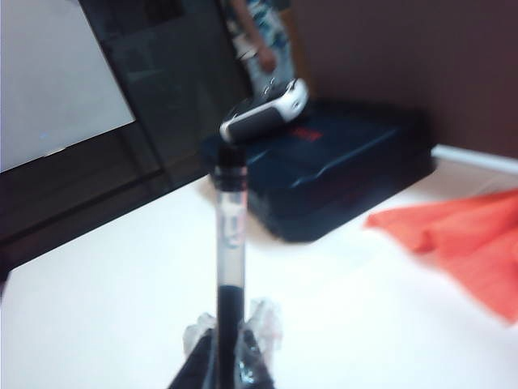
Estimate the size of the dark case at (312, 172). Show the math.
Real size ≈ 27.9 cm
Edges: (250, 208), (418, 111)
Size in the image = √((418 - 250)² + (208 - 111)²) = 194 px
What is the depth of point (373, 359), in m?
0.310
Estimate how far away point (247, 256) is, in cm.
50.5
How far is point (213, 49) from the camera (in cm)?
254.0
